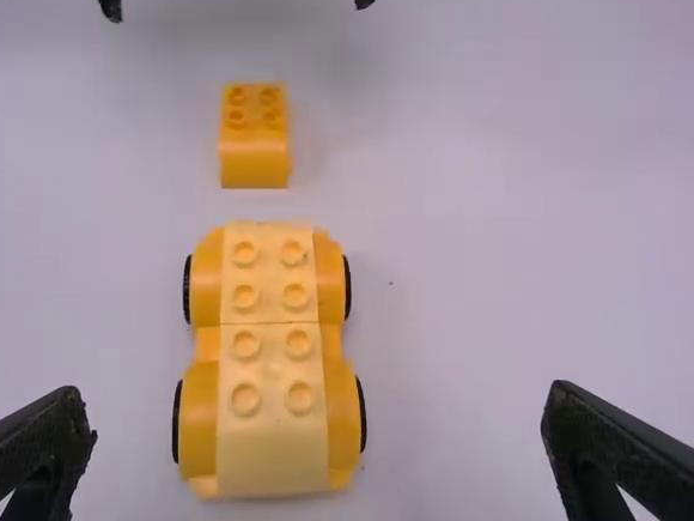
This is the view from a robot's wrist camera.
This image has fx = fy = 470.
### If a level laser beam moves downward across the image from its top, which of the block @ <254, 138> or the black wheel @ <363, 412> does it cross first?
the block

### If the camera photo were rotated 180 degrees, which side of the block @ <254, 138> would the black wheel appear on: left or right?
left

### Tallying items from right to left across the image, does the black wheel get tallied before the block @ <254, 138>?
yes

